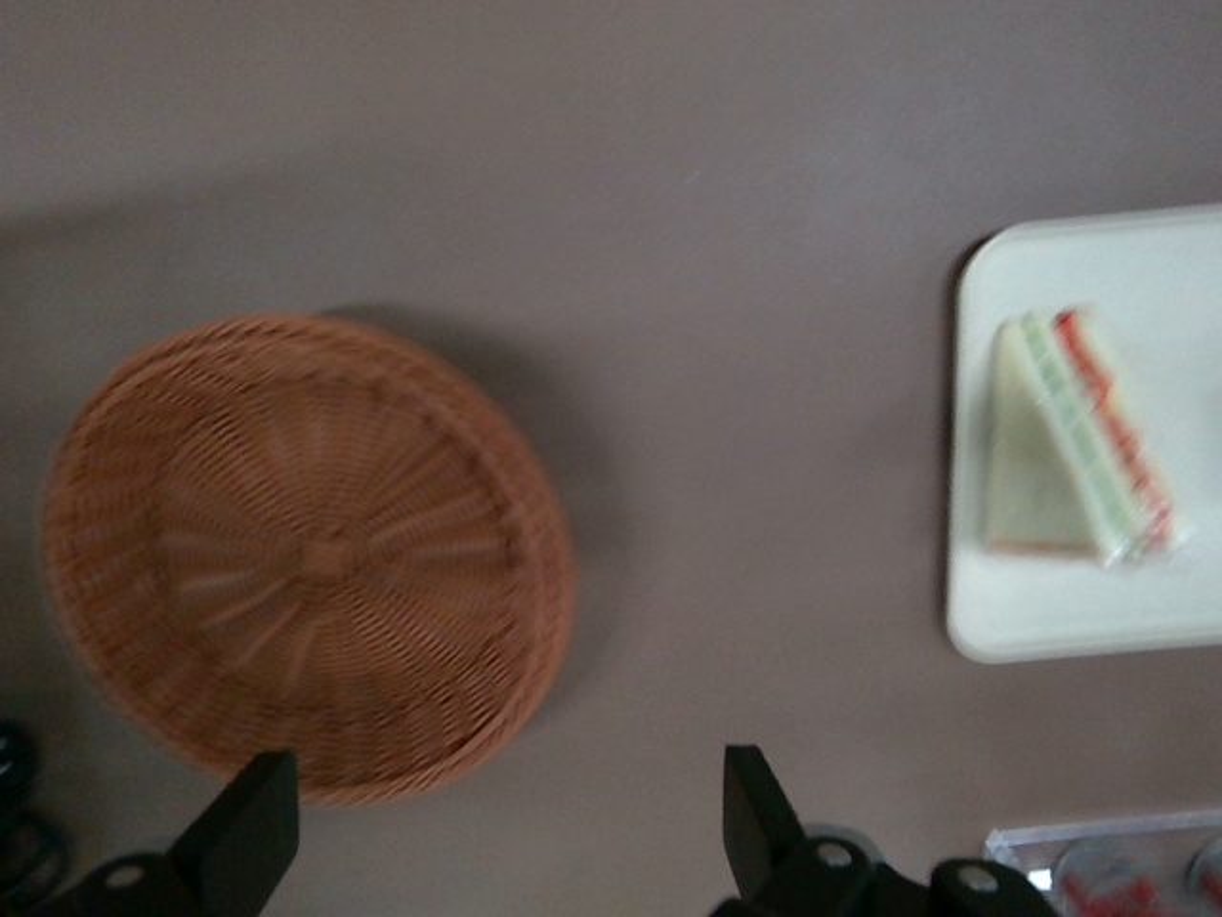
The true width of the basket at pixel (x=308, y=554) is 29cm.
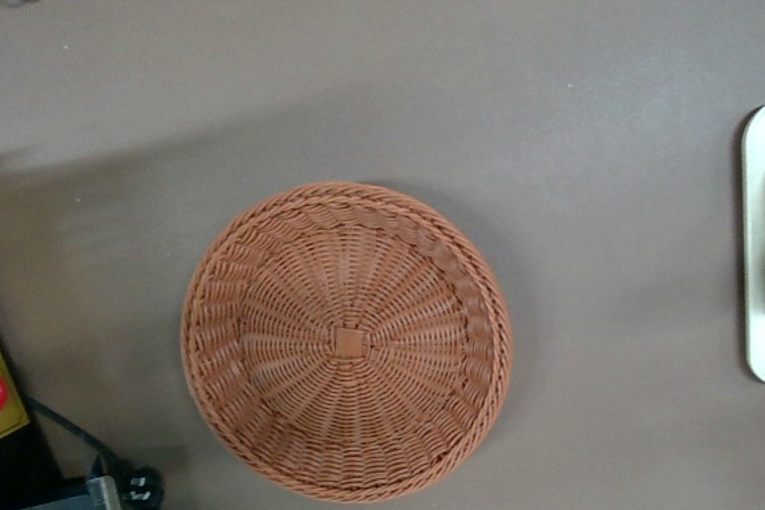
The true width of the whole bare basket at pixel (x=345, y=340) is 29cm.
